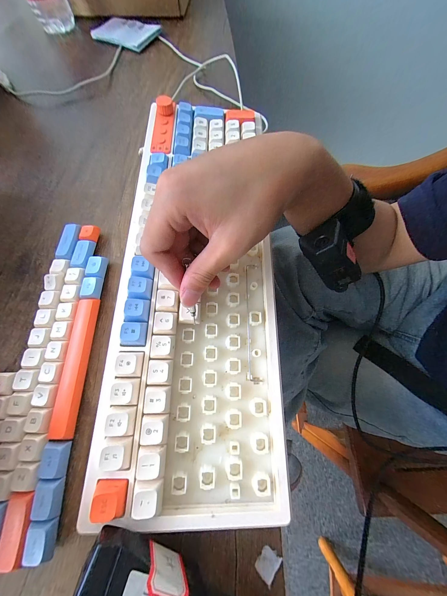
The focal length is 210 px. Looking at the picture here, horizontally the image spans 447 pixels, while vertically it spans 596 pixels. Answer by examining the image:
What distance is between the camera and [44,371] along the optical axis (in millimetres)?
173

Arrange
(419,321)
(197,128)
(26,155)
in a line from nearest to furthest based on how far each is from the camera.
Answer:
(197,128), (26,155), (419,321)

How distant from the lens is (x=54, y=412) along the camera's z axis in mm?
164

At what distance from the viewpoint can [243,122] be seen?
0.251m

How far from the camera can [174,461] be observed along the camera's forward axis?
0.482ft

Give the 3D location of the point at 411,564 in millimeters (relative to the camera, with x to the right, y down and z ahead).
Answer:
(615, 873, 675)

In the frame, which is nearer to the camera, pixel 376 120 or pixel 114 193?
pixel 114 193

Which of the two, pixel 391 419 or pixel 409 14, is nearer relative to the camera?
pixel 409 14

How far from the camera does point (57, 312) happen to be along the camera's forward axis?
192 millimetres

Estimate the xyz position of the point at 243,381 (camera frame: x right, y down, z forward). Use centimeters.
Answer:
(1.6, 6.8, 16.8)

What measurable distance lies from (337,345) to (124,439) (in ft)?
1.152

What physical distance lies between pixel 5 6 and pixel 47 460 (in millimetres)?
941

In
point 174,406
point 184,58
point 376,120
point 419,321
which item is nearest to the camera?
point 174,406

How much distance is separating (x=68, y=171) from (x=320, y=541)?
118.9 cm

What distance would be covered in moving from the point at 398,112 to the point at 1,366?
2.248 ft

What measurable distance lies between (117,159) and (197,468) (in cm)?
34.5

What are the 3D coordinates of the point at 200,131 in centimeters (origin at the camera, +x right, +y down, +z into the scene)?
(-2.6, -18.9, 23.4)

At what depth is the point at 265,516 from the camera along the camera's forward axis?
13.5 centimetres

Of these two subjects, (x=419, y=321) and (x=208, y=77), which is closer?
(x=419, y=321)

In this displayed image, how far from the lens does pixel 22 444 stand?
0.157 metres

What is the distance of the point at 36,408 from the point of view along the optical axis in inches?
6.47

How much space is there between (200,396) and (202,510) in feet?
0.223

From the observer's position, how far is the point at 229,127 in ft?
0.794
